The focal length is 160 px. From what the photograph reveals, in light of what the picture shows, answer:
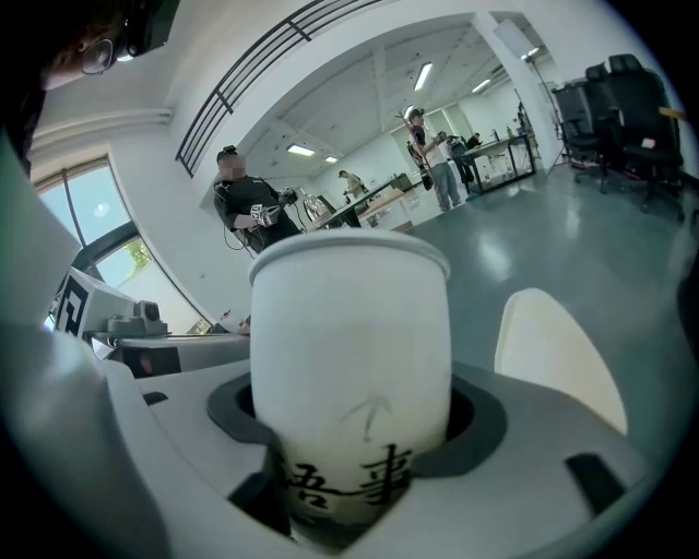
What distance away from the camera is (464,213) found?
1512 mm

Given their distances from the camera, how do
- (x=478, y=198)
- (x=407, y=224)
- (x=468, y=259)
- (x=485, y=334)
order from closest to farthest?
(x=485, y=334)
(x=468, y=259)
(x=478, y=198)
(x=407, y=224)

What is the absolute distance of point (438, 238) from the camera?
143.9 cm

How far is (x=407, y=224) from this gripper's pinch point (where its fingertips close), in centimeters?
236.5

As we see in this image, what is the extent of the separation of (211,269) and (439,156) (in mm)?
3949

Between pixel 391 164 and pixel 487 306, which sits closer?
pixel 487 306

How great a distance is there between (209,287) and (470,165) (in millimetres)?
4084

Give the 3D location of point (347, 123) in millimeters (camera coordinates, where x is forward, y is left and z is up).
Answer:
(3325, 94, 3941)

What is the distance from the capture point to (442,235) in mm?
1442

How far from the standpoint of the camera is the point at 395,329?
0.051 metres

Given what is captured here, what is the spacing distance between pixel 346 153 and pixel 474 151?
18.271 ft

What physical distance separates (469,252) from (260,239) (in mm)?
1507

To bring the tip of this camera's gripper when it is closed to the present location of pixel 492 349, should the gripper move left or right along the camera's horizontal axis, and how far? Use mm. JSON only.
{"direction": "right", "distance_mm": 594}

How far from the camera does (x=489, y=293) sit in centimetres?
73.0

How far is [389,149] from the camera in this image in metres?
5.241

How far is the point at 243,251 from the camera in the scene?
9.790 feet

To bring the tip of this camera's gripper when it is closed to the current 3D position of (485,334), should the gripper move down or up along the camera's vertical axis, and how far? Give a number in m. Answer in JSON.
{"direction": "down", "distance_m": 0.202}

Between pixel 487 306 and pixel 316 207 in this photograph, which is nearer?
pixel 487 306

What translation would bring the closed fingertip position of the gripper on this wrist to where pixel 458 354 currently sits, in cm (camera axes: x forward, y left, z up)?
(51.2, -47.7, -28.5)

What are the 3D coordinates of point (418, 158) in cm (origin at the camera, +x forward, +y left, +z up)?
(204.8, -99.9, 177.0)

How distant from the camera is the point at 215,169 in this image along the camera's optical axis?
188.2 centimetres

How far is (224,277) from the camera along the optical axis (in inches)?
98.10

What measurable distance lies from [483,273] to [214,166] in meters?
3.557

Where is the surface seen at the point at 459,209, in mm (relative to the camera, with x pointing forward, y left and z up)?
(1673, -1273, 814)

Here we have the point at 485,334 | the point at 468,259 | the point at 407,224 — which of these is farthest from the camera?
the point at 407,224

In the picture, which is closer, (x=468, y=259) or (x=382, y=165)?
(x=468, y=259)

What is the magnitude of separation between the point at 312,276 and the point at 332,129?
4917 millimetres
